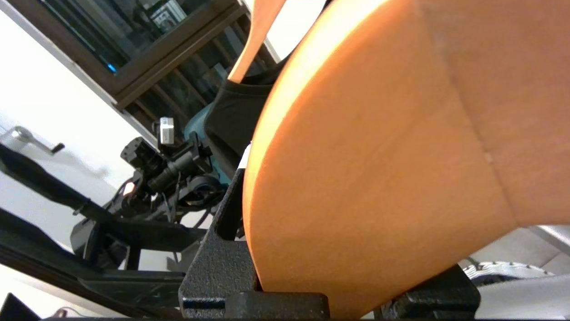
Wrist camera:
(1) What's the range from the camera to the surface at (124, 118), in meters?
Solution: 1.359 meters
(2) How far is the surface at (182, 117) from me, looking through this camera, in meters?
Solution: 1.549 meters
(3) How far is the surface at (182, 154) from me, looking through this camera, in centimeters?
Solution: 59.4 centimeters
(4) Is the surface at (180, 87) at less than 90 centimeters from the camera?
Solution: no
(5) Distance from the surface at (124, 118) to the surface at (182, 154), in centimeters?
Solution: 95.3 centimeters
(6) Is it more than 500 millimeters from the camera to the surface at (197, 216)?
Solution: yes
